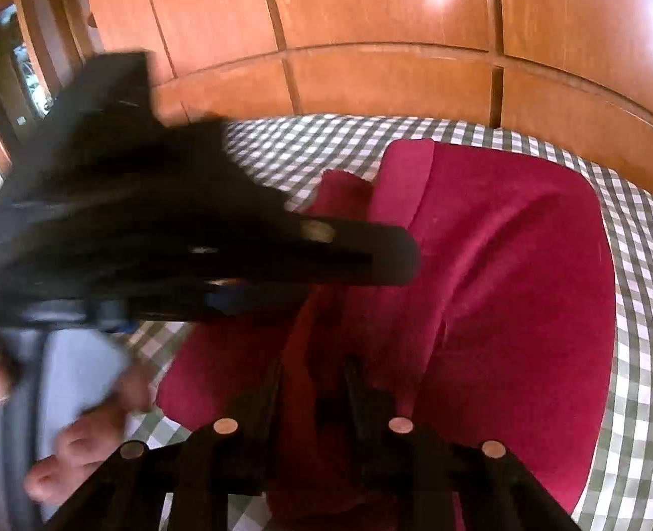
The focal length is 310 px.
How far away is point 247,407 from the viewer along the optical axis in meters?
0.086

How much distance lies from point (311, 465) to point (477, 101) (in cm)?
51.8

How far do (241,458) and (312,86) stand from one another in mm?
612

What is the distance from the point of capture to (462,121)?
399mm

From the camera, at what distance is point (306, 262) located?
8.2 cm

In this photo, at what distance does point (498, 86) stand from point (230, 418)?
52.4 cm

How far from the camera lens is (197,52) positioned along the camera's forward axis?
0.564 m

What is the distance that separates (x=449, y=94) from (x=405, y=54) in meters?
0.097

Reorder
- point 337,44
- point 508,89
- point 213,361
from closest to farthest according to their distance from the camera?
point 213,361 < point 508,89 < point 337,44

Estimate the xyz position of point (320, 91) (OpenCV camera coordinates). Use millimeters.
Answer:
(-7, -336, 531)

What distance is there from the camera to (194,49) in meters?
0.561

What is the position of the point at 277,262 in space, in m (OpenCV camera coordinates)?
(-0.013, -0.001, 0.079)

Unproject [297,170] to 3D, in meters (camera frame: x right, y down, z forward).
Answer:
(-0.036, -0.122, 0.384)

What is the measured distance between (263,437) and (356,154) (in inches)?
14.55

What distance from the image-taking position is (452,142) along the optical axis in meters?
0.361

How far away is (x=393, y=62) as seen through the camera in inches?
16.83

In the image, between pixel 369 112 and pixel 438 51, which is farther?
pixel 369 112

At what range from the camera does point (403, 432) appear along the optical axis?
7.2cm

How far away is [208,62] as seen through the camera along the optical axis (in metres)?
0.579

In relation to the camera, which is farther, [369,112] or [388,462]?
[369,112]

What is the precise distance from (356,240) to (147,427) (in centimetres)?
18.5

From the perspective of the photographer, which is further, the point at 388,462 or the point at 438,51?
the point at 438,51

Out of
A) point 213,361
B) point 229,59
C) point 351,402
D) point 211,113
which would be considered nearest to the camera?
point 351,402
